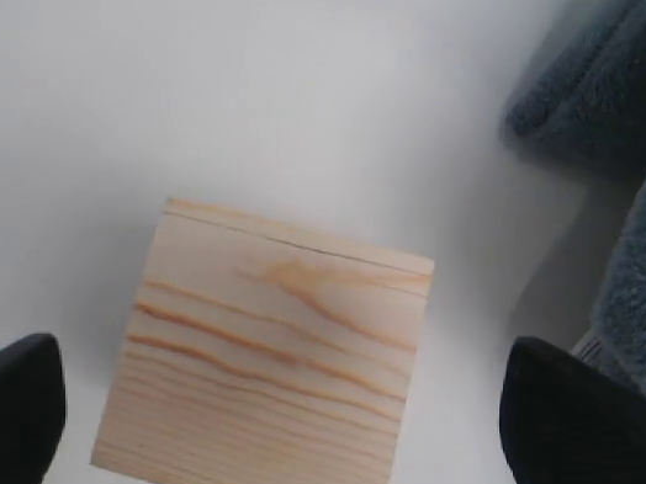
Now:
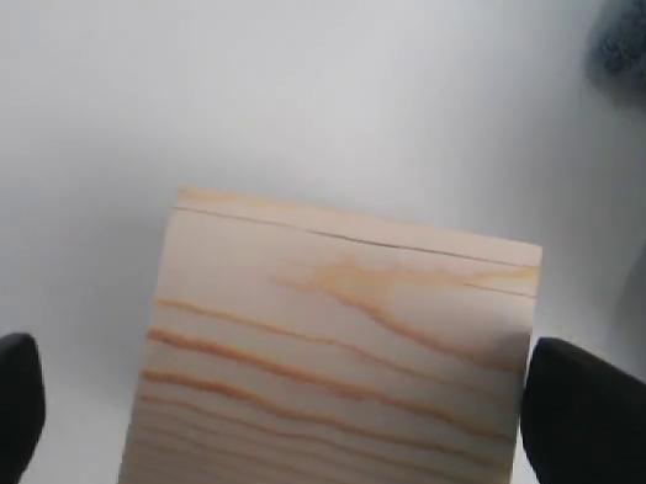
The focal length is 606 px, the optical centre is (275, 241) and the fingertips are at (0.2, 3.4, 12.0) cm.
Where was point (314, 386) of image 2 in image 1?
[259, 352]
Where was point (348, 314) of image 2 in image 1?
[290, 301]
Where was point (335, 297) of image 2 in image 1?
[281, 288]
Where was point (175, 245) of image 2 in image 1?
[162, 240]
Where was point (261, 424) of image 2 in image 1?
[216, 379]
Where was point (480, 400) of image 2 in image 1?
[381, 369]
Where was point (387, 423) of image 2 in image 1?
[311, 382]
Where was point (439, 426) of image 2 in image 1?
[350, 386]
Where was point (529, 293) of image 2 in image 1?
[423, 294]
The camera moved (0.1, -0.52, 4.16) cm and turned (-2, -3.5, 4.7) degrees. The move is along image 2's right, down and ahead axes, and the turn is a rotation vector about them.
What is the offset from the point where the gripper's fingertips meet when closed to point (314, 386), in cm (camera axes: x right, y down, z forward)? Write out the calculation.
In image 1: (259, 352)
Lens distortion: small
Corrected for the turn = (259, 352) rotated by (2, 3.5, -4.7) degrees = (304, 330)
Disparity in y = 330 - 386 = -56 px
Pixels from centre = 330 - 241 = 89 px
Depth = (focal length × move down - pixels from centre × move ahead) / disparity = (606 × (-0.52) - 89 × 4.16) / (-56) = (-315.12 - 370.24) / (-56) = -685.36 / (-56) = 12.2 cm
Right of the camera = (x - centre x) × depth / focal length = (314 - 275) × 12.2 / 606 = 0.8 cm
Down from the camera = (y - centre y) × depth / focal length = (386 - 241) × 12.2 / 606 = 2.9 cm
Offset = (right, down, depth) - fingertips = (0.8, 2.9, 12.2) - (0.2, 3.4, 12.0) = (0.6, -0.5, 0.2) cm
Between the fingers? yes
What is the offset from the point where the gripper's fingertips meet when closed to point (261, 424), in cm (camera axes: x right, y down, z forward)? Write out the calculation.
In image 1: (216, 379)
Lens distortion: small
Corrected for the turn = (216, 379) rotated by (2, 3.5, -4.7) degrees = (264, 359)
Disparity in y = 359 - 424 = -65 px
Pixels from centre = 359 - 241 = 118 px
Depth = (focal length × move down - pixels from centre × move ahead) / disparity = (606 × (-0.52) - 118 × 4.16) / (-65) = (-315.12 - 490.88) / (-65) = -806 / (-65) = 12.4 cm
Right of the camera = (x - centre x) × depth / focal length = (261 - 275) × 12.4 / 606 = -0.3 cm
Down from the camera = (y - centre y) × depth / focal length = (424 - 241) × 12.4 / 606 = 3.7 cm
Offset = (right, down, depth) - fingertips = (-0.3, 3.7, 12.4) - (0.2, 3.4, 12.0) = (-0.5, 0.3, 0.4) cm
Between the fingers? yes
